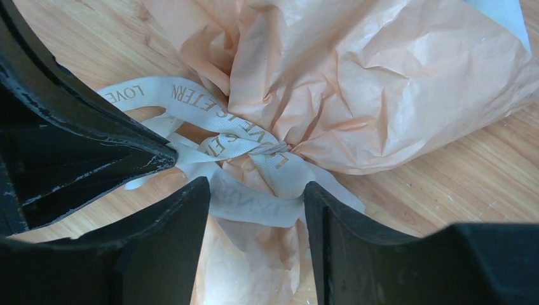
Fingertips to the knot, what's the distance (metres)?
It's 0.020 m.
